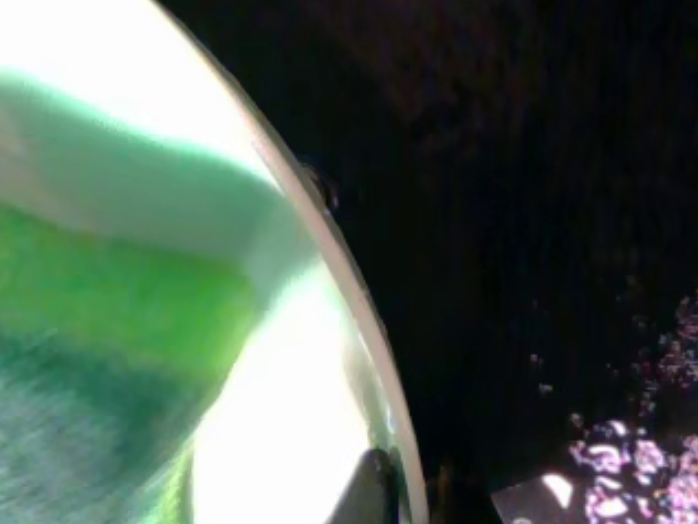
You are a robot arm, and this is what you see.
- Find the distance between the surface at (x=131, y=31) and the camera. A rough figure will do.
- approx. 87 millimetres
- Distance of the surface at (x=269, y=353) from the lens? A rough figure will do.
- approx. 98 millimetres
- How far does the camera sit from the surface at (x=153, y=216)? A rough figure will do.
- approx. 95 millimetres
- The surface at (x=230, y=318) — depth? A rough figure will do.
- approx. 97 millimetres
- Any idea how far the surface at (x=153, y=216) is from the surface at (x=646, y=227)? A rough figure will do.
- approx. 62 millimetres
- At what distance from the camera does the surface at (x=60, y=293) appear? A rough figure will do.
- approx. 103 millimetres
